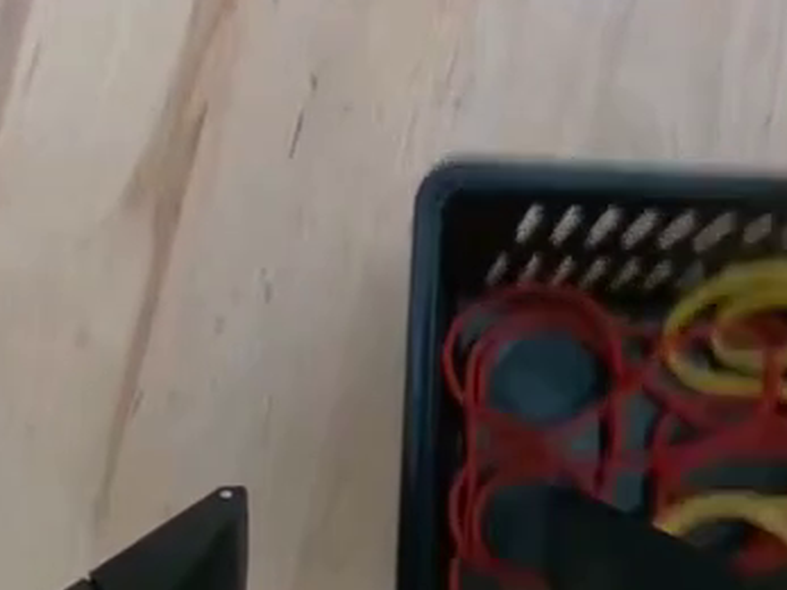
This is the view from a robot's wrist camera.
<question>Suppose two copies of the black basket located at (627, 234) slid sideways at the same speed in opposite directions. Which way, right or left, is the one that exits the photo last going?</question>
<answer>left</answer>
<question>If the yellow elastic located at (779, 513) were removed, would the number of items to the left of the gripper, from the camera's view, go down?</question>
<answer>no</answer>
